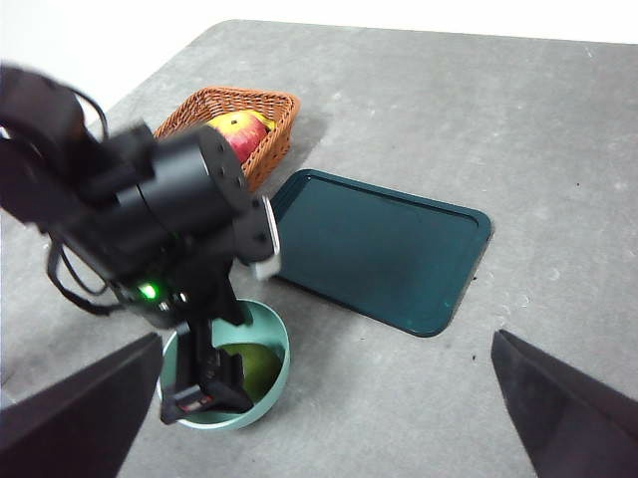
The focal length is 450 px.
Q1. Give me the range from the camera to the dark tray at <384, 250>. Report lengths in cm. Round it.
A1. 50 centimeters.

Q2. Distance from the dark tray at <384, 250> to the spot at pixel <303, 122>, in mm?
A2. 286 millimeters.

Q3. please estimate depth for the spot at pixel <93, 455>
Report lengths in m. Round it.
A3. 0.09 meters.

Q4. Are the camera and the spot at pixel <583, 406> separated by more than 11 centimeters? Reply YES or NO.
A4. NO.

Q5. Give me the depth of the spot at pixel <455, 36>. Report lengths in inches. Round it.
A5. 29 inches.

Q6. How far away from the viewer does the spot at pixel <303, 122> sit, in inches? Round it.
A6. 27 inches.

